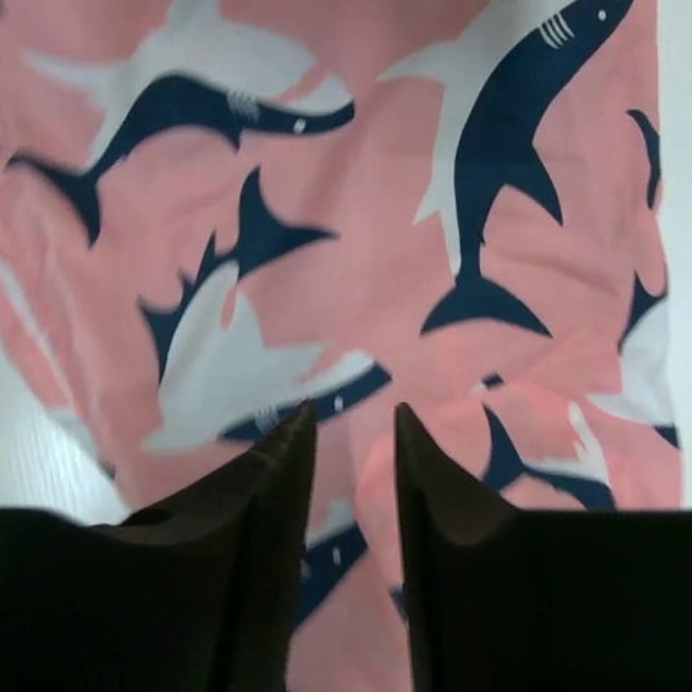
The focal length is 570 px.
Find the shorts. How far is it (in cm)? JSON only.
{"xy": [336, 216], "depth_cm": 23.7}
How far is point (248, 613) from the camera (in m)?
0.074
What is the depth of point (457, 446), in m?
0.255
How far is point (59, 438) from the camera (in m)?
0.255
